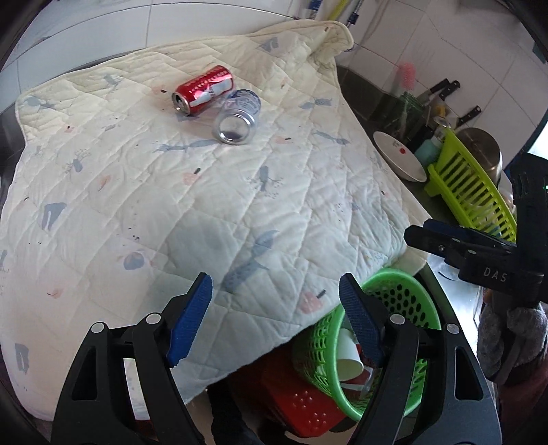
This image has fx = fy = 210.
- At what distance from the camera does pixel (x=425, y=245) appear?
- 14.3 centimetres
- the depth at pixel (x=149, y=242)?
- 19.3 centimetres
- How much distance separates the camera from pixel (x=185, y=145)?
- 28.3 centimetres
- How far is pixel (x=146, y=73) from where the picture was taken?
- 28.7 centimetres
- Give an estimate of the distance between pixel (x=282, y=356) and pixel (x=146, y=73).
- 67.5 centimetres
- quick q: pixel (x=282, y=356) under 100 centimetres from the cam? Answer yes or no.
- Yes
